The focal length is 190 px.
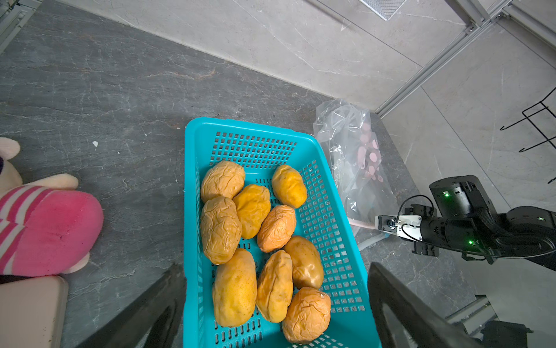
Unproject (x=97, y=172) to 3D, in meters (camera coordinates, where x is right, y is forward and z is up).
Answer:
(-0.275, 0.297, -0.009)

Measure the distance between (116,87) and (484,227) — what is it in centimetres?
70.4

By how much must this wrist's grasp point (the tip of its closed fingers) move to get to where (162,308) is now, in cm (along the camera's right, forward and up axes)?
(-5.0, -1.1, -0.7)

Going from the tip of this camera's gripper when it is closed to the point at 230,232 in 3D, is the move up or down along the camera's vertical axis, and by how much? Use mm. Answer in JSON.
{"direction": "down", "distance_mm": 33}

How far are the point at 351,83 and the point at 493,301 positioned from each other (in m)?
0.813

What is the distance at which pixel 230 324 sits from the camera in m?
0.250

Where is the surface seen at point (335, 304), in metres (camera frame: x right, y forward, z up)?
(0.099, 0.328, -0.219)

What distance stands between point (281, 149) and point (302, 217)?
0.143m

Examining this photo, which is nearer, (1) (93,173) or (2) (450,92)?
(1) (93,173)

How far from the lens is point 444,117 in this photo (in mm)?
734

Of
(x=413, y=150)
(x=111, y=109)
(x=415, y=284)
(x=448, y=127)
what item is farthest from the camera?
(x=413, y=150)

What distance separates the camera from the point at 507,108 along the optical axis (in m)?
0.605

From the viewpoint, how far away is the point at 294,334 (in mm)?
274

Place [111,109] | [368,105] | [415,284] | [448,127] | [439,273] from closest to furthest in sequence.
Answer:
[111,109] < [415,284] < [439,273] < [448,127] < [368,105]

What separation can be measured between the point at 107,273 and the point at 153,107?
279mm

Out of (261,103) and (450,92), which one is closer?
(261,103)

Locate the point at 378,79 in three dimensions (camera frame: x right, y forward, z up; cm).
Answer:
(41.0, 78.9, 33.0)

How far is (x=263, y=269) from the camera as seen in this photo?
311 mm

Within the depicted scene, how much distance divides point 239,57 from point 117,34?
0.302 metres

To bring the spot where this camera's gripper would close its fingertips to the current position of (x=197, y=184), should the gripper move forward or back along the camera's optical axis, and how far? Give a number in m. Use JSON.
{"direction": "forward", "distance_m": 0.204}

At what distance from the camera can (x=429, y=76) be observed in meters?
0.783

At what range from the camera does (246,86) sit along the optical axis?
55.5 centimetres

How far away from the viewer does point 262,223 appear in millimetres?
343

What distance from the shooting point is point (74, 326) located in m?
0.220

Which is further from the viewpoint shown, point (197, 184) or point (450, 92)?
point (450, 92)

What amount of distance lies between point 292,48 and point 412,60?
1.595ft

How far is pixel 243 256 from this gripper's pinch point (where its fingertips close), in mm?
209
